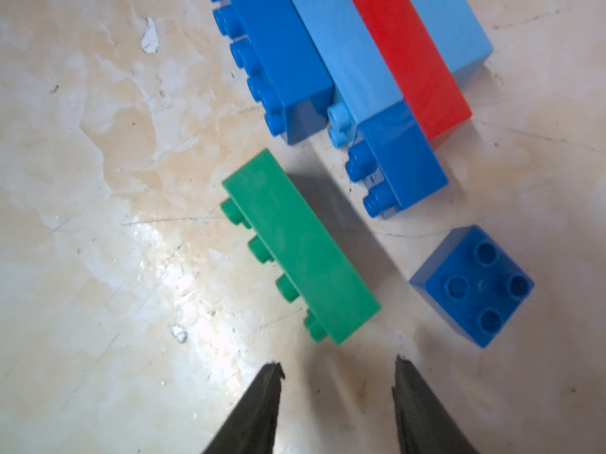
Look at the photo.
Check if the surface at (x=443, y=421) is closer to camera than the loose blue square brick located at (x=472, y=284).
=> Yes
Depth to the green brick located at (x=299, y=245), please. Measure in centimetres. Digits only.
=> 9.7
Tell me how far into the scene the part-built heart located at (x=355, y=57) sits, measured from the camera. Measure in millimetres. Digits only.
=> 100
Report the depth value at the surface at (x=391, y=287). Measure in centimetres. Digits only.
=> 12.0
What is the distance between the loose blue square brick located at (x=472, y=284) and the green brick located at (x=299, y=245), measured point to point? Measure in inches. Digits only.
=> 2.7
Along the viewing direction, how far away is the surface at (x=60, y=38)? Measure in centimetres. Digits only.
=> 14.3
